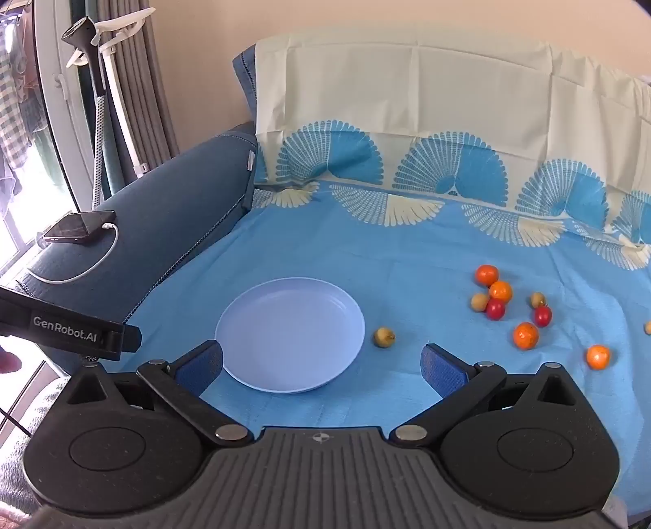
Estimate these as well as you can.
The direct distance between the empty pale blue plate @ x=291, y=334 and the spot at x=368, y=204 works out to 353 mm.
The range from the camera to the small yellow-green fruit @ x=383, y=337 is 363 mm.
The black phone @ x=79, y=228 is at a depth of 350 mm.
The distance between the camera and the cream backrest cover @ x=407, y=90 comes out to 539 mm.
In this photo, of the blue sofa armrest @ x=163, y=220 and the empty pale blue plate @ x=291, y=334, the more distant one is the blue sofa armrest.
The depth of the spot at x=163, y=99 is 853 mm.
In the comparison between the spot at x=239, y=344 and the spot at x=349, y=74, the closer to the camera is the spot at x=239, y=344.
The z-distance from the camera to the spot at x=544, y=193 is 536 mm.
